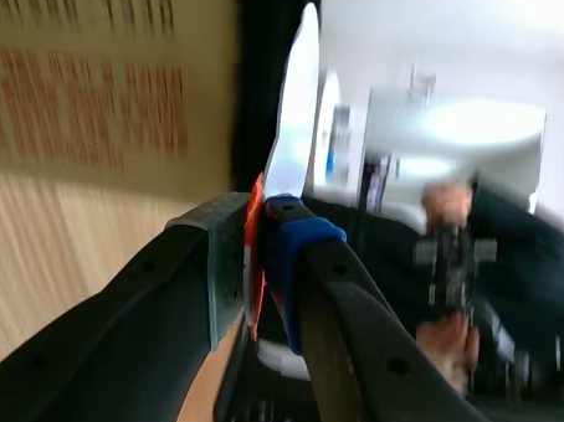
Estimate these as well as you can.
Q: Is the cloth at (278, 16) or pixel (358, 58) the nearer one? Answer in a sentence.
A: Measured from the camera, the closer of the cloth at (278, 16) and pixel (358, 58) is the cloth at (278, 16).
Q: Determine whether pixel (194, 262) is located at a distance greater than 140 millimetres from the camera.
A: No.
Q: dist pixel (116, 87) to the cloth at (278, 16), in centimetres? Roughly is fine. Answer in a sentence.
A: Between pixel (116, 87) and the cloth at (278, 16), the distance is 5 centimetres.
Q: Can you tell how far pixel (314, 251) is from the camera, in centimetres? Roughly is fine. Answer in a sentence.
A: From the viewpoint of this photo, pixel (314, 251) is 10 centimetres away.
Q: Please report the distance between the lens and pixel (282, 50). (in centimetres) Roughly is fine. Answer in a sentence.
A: From the viewpoint of this photo, pixel (282, 50) is 12 centimetres away.
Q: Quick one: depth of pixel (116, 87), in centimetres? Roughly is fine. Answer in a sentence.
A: Pixel (116, 87) lies at roughly 13 centimetres from the camera.
